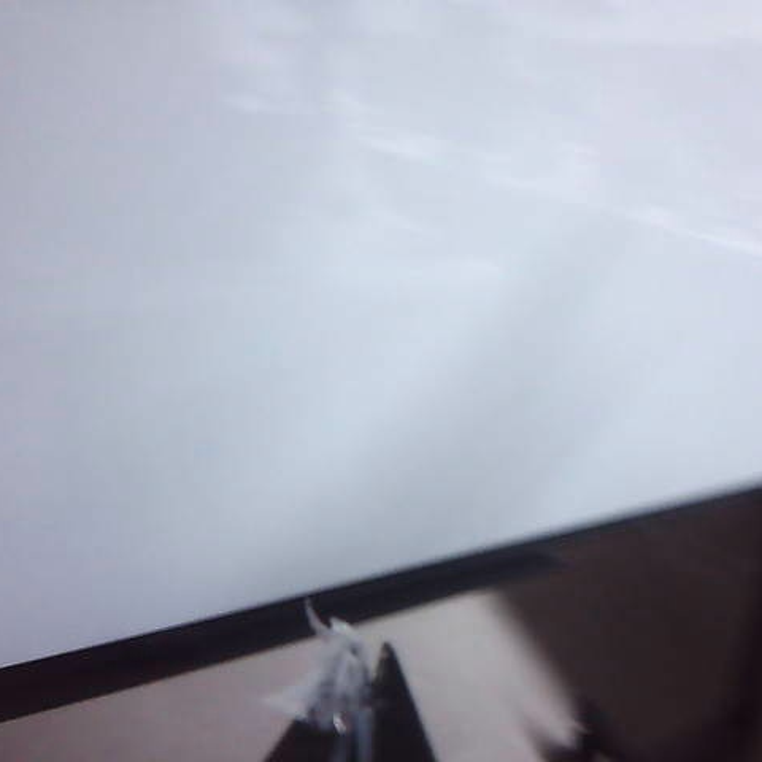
| the whiteboard at (313, 286) side-to-side offset | left by 6.4 cm |
| fingertip plane to the whiteboard at (313, 286) | 32.3 cm |
